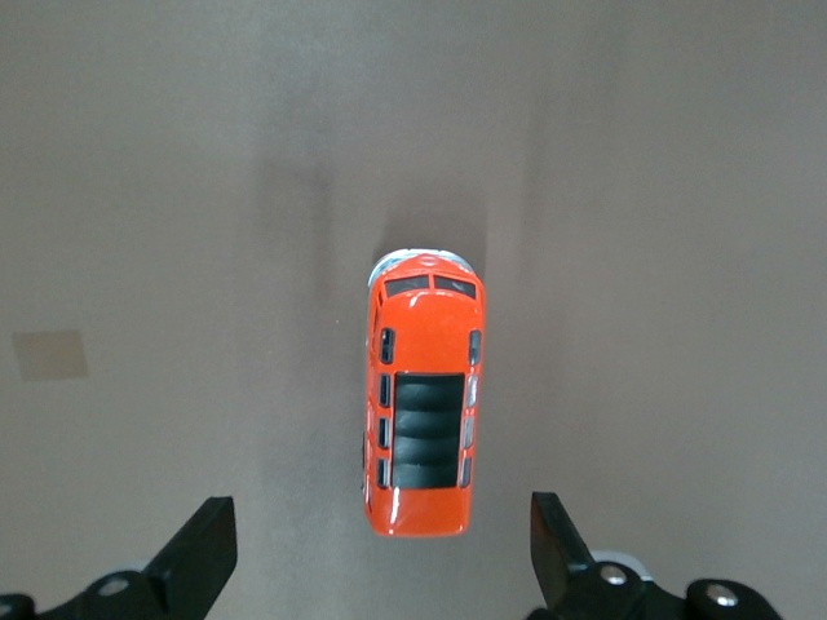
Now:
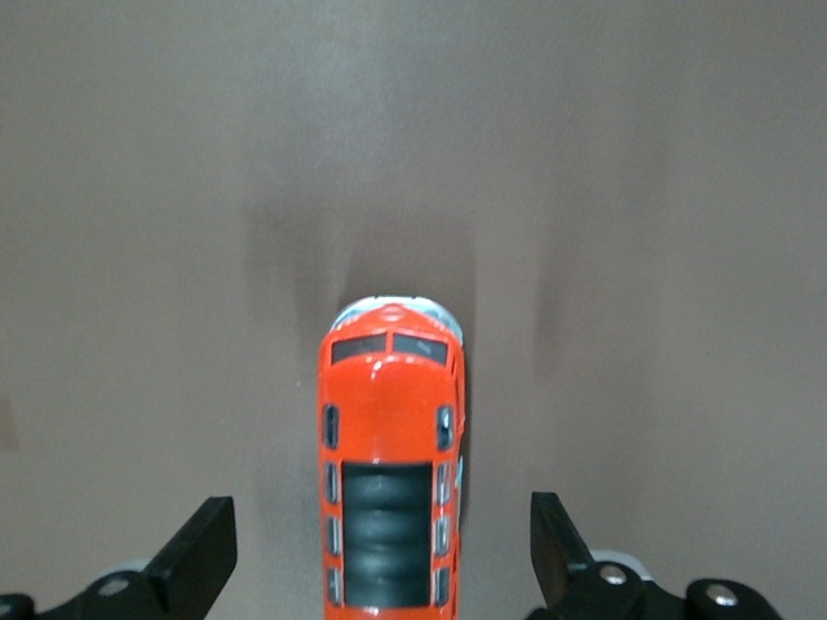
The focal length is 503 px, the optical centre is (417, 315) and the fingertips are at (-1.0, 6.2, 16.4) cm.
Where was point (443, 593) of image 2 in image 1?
[466, 477]
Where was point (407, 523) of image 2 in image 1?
[443, 421]
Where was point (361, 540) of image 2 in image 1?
[405, 435]
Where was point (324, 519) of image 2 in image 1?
[376, 420]
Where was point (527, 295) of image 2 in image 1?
[528, 251]
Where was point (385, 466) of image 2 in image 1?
[429, 376]
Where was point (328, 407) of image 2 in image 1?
[385, 331]
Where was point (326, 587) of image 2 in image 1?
[375, 474]
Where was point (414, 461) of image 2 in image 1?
[451, 372]
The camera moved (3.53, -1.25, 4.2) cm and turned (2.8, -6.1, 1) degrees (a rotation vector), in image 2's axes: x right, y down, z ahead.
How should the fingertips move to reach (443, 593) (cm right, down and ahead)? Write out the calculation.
Match in image 1: (466, 477)
Lens distortion: small
Without the rotation = (466, 477) rotated by (-2.8, 6.1, -1) degrees = (525, 506)
Parallax in y = 506 - 593 = -87 px
Pixels from centre = 506 - 315 = 191 px
Depth = (focal length * move down - pixels from centre * move ahead) / parallax = (503 * (-1.25) - 191 * 4.2) / (-87) = (-628.75 - 802.2) / (-87) = -1430.95 / (-87) = 16.4 cm
Right of the camera = (x - centre x) * depth / focal length = (443 - 417) * 16.4 / 503 = 0.8 cm
Down from the camera = (y - centre y) * depth / focal length = (593 - 315) * 16.4 / 503 = 9.1 cm
From the fingertips = (right, down, depth) - fingertips = (0.8, 9.1, 16.4) - (-1.0, 6.2, 16.4) = (1.8, 2.9, 0.0) cm
Between the fingers? no
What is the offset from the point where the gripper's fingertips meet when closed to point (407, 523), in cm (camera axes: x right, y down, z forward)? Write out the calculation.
Match in image 1: (443, 421)
Lens distortion: small
Without the rotation = (443, 421) rotated by (-2.8, 6.1, -1) degrees = (500, 447)
Parallax in x = 500 - 407 = 93 px
Pixels from centre = 500 - 417 = 83 px
Depth = (focal length * move right - pixels from centre * move ahead) / parallax = (503 * 3.53 - 83 * 4.2) / 93 = (1775.59 - 348.6) / 93 = 1426.99 / 93 = 15.3 cm
Right of the camera = (x - centre x) * depth / focal length = (407 - 417) * 15.3 / 503 = -0.3 cm
Down from the camera = (y - centre y) * depth / focal length = (523 - 315) * 15.3 / 503 = 6.3 cm
From the fingertips = (right, down, depth) - fingertips = (-0.3, 6.3, 15.3) - (-1.0, 6.2, 16.4) = (0.7, 0.1, -1.1) cm
Between the fingers? yes
